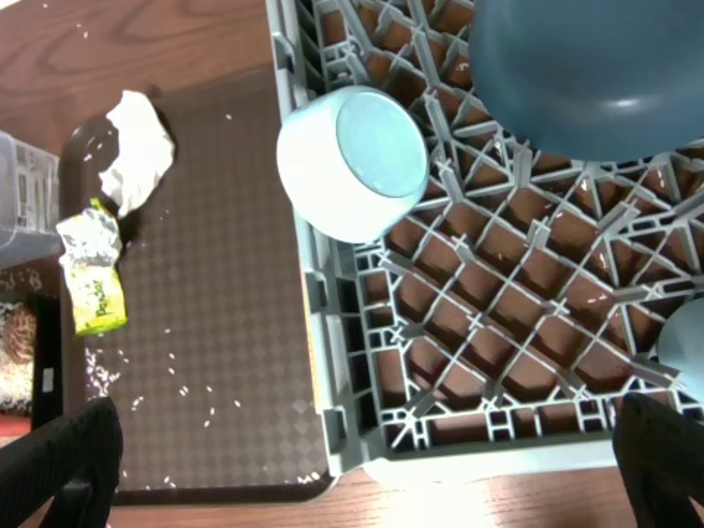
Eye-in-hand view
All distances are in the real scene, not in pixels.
Question: Please give distance of pixel x=35, y=248 from pixel x=402, y=72.
Answer: 43.3 cm.

Question: Please give distance of pixel x=390, y=305 from pixel x=91, y=346.
Answer: 33.1 cm.

Question: Please give distance of pixel x=462, y=411 from pixel x=646, y=471.
Answer: 30.9 cm.

Question: Depth check: is pixel x=402, y=72 in front of pixel x=35, y=248 from the camera's point of view? Return a boolean.
Answer: True

Question: Depth comparison between pixel x=91, y=346 and pixel x=390, y=305: which is farther?
Answer: Pixel x=91, y=346.

Question: Find the distance between pixel x=462, y=411 and the camera.
Answer: 37.4 cm.

Question: Depth reading at pixel x=646, y=471?
Answer: 7.9 cm.

Question: So how far away from us is pixel x=483, y=310 in this picture?
Answer: 38.5 cm.

